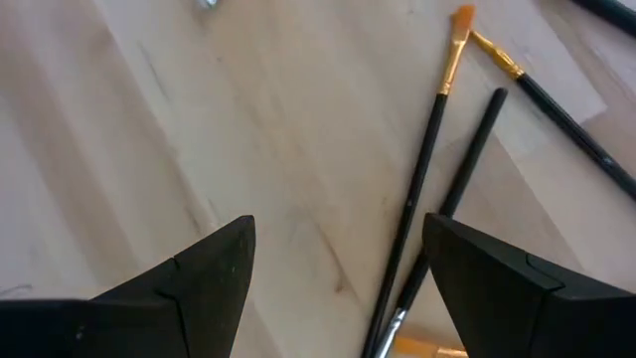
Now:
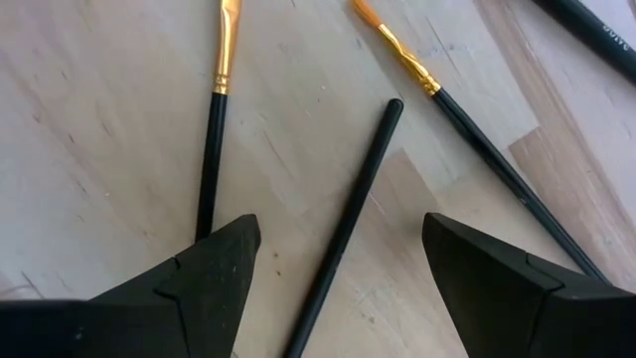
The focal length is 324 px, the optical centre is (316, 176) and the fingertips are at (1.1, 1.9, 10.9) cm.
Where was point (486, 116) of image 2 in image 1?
[560, 99]
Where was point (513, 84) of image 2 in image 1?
[580, 74]
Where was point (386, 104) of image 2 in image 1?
[493, 93]
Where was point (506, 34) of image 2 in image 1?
[570, 37]
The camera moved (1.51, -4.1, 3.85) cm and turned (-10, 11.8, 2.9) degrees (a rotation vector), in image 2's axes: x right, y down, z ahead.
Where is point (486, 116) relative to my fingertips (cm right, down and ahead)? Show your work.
In image 1: (560, 99)
Lens distortion: small
Without the rotation = (560, 99) rotated by (10, -11.8, -2.9) degrees = (474, 39)
Parallax in y = 39 - 116 = -77 px
Pixels from centre = 39 - 176 = -137 px
Depth = (focal length · move down - pixels from centre · move ahead) / parallax = (324 · (-4.1) - (-137) · 3.85) / (-77) = (-1328.4 - (-527.45)) / (-77) = -800.95 / (-77) = 10.4 cm
Right of the camera = (x - centre x) · depth / focal length = (486 - 316) · 10.4 / 324 = 5.5 cm
Down from the camera = (y - centre y) · depth / focal length = (116 - 176) · 10.4 / 324 = -1.9 cm
From the fingertips = (right, down, depth) - fingertips = (5.5, -1.9, 10.4) - (1.1, 1.9, 10.9) = (4.4, -3.8, -0.5) cm
Is that point where the fingertips would close? no
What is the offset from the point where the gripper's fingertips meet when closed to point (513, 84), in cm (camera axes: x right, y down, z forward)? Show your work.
In image 1: (580, 74)
Lens distortion: small
Without the rotation = (580, 74) rotated by (10, -11.8, -2.9) degrees = (491, 15)
Parallax in y = 15 - 84 = -69 px
Pixels from centre = 15 - 176 = -161 px
Depth = (focal length · move down - pixels from centre · move ahead) / parallax = (324 · (-4.1) - (-161) · 3.85) / (-69) = (-1328.4 - (-619.85)) / (-69) = -708.55 / (-69) = 10.3 cm
Right of the camera = (x - centre x) · depth / focal length = (513 - 316) · 10.3 / 324 = 6.3 cm
Down from the camera = (y - centre y) · depth / focal length = (84 - 176) · 10.3 / 324 = -2.9 cm
From the fingertips = (right, down, depth) - fingertips = (6.3, -2.9, 10.3) - (1.1, 1.9, 10.9) = (5.2, -4.8, -0.6) cm
Is that point where the fingertips would close? no
